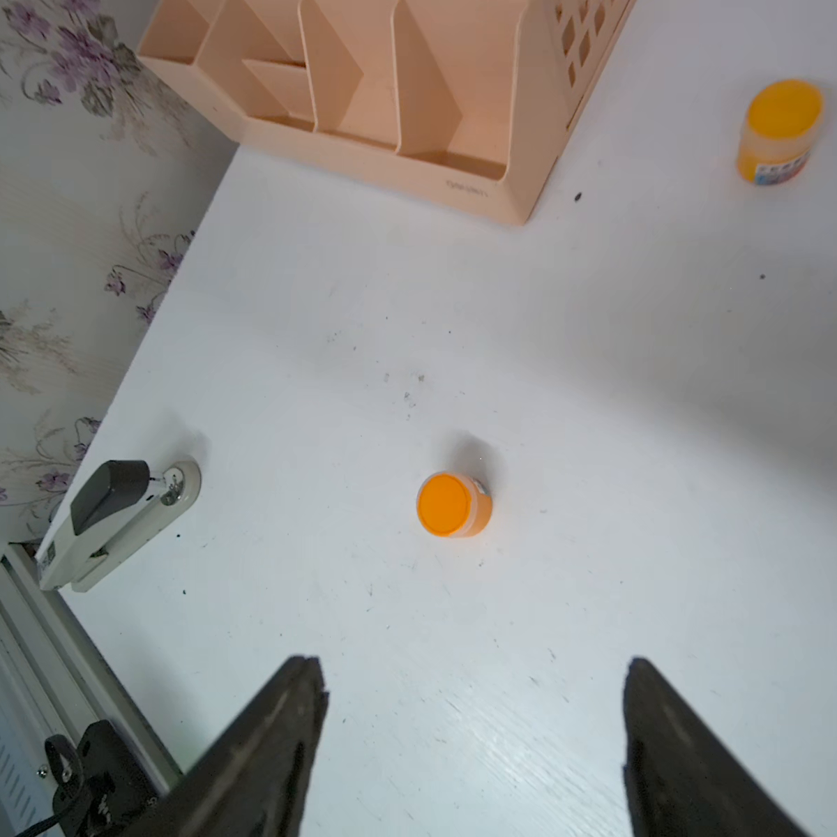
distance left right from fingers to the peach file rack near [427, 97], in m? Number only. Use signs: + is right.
-0.023
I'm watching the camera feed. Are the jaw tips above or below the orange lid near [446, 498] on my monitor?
Below.
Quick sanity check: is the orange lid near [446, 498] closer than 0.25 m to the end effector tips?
Yes.
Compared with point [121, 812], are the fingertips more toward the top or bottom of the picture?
Top.
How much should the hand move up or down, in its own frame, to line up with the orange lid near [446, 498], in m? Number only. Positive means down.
0.061
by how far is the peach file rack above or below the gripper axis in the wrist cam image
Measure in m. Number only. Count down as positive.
-0.124
